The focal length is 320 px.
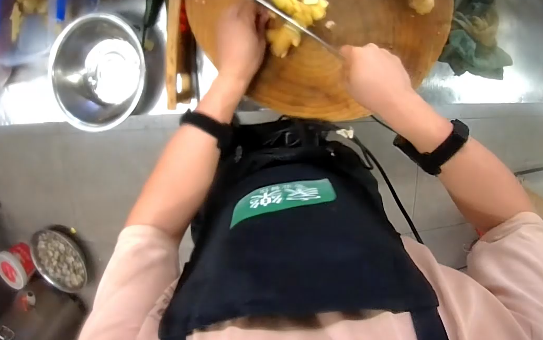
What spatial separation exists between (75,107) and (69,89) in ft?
0.138

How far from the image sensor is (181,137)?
1.233ft

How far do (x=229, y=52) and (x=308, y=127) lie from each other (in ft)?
0.546

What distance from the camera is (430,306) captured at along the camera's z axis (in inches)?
8.11

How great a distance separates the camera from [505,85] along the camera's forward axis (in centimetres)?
59.6

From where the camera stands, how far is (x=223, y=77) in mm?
415

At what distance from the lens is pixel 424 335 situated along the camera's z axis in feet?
0.607

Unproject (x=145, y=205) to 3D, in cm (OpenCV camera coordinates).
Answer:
(-13.9, 4.1, 33.7)

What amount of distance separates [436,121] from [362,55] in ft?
0.395

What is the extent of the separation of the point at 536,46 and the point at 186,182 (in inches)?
33.58

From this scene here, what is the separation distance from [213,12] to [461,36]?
0.474 metres

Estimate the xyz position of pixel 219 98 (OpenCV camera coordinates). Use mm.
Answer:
(-69, -92, 413)

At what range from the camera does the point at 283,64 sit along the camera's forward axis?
0.471 m

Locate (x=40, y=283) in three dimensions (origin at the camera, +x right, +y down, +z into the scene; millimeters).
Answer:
(-1457, 767, 1565)

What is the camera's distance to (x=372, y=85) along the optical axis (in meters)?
0.357

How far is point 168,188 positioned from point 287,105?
244mm

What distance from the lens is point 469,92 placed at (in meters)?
0.592

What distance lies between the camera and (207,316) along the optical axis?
0.217 m

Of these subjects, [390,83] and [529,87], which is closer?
[390,83]
